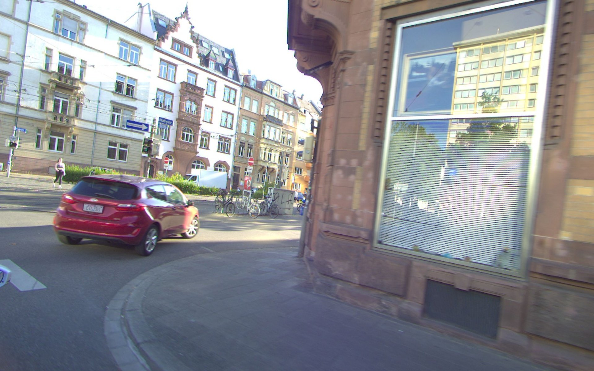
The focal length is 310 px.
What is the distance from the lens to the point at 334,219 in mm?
4583

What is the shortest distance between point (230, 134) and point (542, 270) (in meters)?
48.3

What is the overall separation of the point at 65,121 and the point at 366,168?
127 ft

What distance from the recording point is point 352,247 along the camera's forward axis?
4.28 metres

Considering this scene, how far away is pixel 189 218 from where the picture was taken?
8.10 meters

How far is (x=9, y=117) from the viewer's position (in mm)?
29502

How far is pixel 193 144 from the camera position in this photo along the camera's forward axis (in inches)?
1695

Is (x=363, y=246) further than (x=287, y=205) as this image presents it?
No

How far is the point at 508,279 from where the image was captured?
341 cm

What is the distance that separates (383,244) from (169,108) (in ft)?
142

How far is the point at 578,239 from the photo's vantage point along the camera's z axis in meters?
3.06

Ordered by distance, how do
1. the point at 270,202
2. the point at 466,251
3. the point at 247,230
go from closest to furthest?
the point at 466,251 → the point at 247,230 → the point at 270,202

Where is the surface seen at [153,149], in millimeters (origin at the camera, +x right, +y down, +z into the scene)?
(-5561, -1643, 11747)

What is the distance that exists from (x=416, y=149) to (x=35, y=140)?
39.2 metres

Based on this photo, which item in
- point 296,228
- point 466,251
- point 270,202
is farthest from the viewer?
point 270,202

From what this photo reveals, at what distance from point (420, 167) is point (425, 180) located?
0.19 m

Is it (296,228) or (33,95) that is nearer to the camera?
(296,228)

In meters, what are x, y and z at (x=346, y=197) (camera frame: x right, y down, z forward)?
(0.71, 0.06, 4.47)

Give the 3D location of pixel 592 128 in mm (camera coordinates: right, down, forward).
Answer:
(2950, -636, 3064)

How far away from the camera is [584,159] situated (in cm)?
308

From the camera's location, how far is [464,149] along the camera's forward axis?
3.94 metres

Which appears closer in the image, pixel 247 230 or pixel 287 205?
pixel 247 230

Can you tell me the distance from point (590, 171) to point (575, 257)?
2.76 ft
